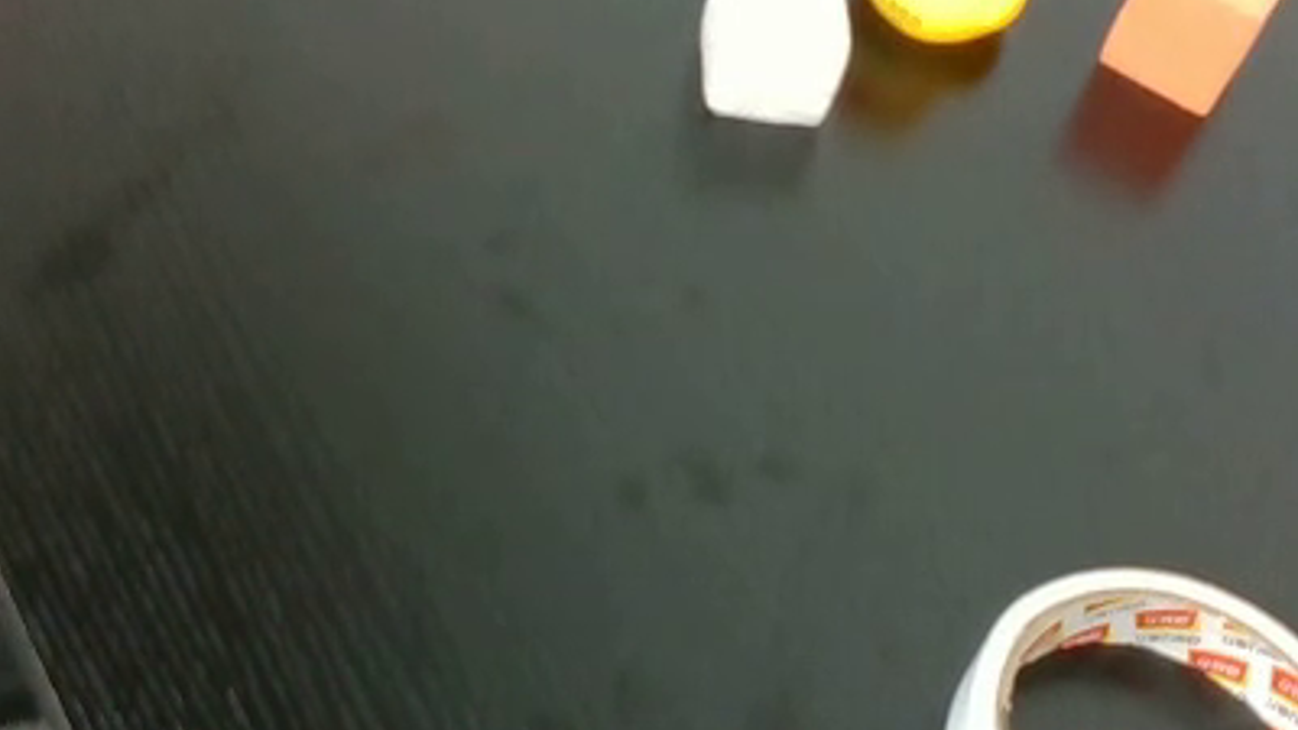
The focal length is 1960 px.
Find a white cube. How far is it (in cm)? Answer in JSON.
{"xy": [773, 24], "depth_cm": 47.4}
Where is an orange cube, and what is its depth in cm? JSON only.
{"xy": [1202, 4], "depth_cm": 51.0}
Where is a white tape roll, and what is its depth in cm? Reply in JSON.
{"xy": [1186, 621], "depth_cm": 41.6}
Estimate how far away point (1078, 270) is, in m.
0.487
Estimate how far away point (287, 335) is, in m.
0.419
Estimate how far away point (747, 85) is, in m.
0.482
